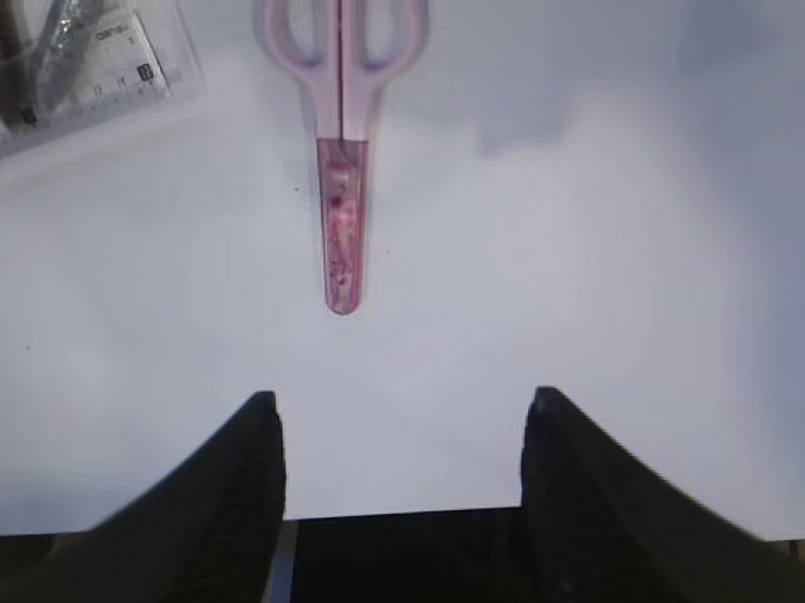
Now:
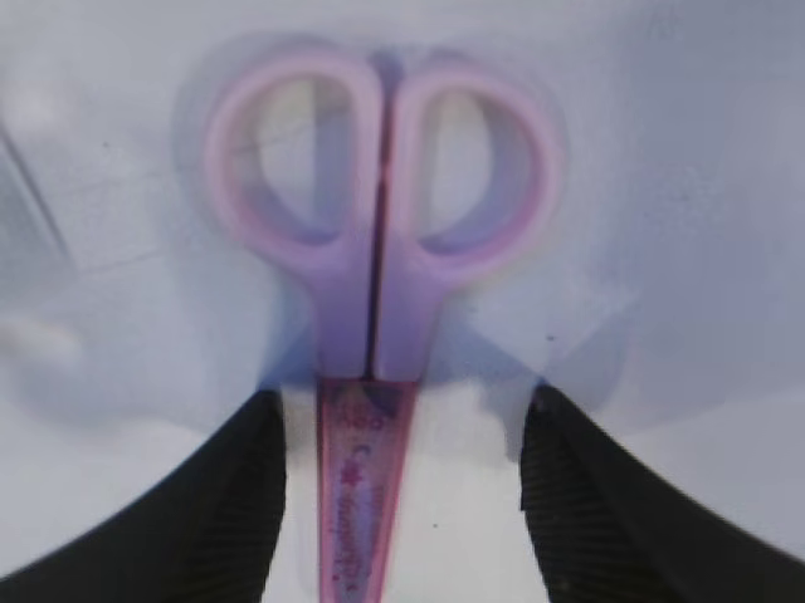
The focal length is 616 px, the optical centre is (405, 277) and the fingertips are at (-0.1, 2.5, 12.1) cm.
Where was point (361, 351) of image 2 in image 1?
[336, 122]
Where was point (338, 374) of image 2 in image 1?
[326, 136]
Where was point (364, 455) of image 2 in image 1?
[342, 188]
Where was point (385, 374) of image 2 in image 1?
[348, 136]
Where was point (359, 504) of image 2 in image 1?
[341, 221]
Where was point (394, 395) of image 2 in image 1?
[354, 150]
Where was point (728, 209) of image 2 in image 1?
out of view
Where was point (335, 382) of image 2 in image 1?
[324, 141]
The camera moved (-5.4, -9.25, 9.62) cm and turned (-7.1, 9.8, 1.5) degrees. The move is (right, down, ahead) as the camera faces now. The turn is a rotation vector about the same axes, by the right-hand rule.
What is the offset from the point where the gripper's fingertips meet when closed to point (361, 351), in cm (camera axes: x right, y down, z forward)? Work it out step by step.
Match in image 1: (336, 122)
Lens distortion: small
Corrected for the turn = (336, 122) rotated by (7.1, -9.8, -1.5) degrees = (215, 34)
Parallax in y = 34 - 351 = -317 px
Pixels from centre = 34 - 277 = -243 px
Depth = (focal length * move down - pixels from centre * move ahead) / parallax = (616 * (-9.25) - (-243) * 9.62) / (-317) = (-5698 - (-2337.66)) / (-317) = -3360.34 / (-317) = 10.6 cm
Right of the camera = (x - centre x) * depth / focal length = (361 - 405) * 10.6 / 616 = -0.8 cm
Down from the camera = (y - centre y) * depth / focal length = (351 - 277) * 10.6 / 616 = 1.3 cm
Offset = (right, down, depth) - fingertips = (-0.8, 1.3, 10.6) - (-0.1, 2.5, 12.1) = (-0.7, -1.2, -1.5) cm
Would closing now pinch that exact spot? maybe
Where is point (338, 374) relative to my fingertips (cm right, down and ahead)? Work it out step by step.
Match in image 1: (326, 136)
Lens distortion: small
Corrected for the turn = (326, 136) rotated by (7.1, -9.8, -1.5) degrees = (205, 49)
Parallax in y = 49 - 374 = -325 px
Pixels from centre = 49 - 277 = -228 px
Depth = (focal length * move down - pixels from centre * move ahead) / parallax = (616 * (-9.25) - (-228) * 9.62) / (-325) = (-5698 - (-2193.36)) / (-325) = -3504.64 / (-325) = 10.8 cm
Right of the camera = (x - centre x) * depth / focal length = (338 - 405) * 10.8 / 616 = -1.2 cm
Down from the camera = (y - centre y) * depth / focal length = (374 - 277) * 10.8 / 616 = 1.7 cm
Offset = (right, down, depth) - fingertips = (-1.2, 1.7, 10.8) - (-0.1, 2.5, 12.1) = (-1.1, -0.8, -1.3) cm
Would closing now pinch that exact spot? maybe
